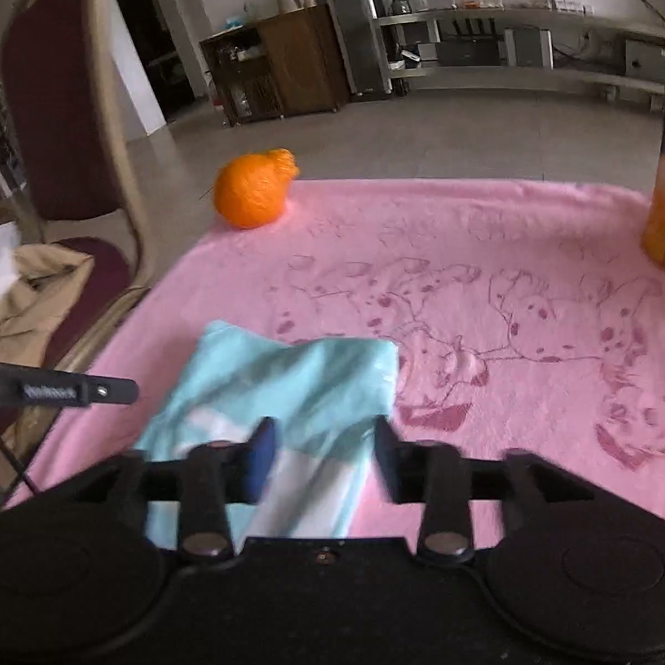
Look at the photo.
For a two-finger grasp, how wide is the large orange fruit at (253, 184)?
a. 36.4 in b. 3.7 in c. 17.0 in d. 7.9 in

b.

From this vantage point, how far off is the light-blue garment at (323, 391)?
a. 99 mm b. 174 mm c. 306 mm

c.

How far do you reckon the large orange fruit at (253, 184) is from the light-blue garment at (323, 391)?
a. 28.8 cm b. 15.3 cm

a.

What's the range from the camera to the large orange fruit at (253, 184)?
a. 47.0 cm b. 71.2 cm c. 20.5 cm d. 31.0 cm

a.

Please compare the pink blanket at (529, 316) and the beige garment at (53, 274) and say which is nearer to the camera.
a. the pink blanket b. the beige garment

a.

